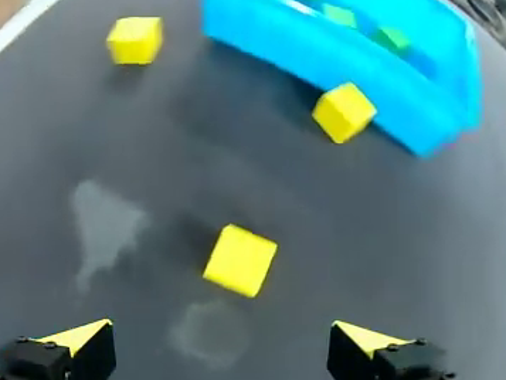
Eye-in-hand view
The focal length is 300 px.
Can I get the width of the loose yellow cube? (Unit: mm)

approximately 33 millimeters

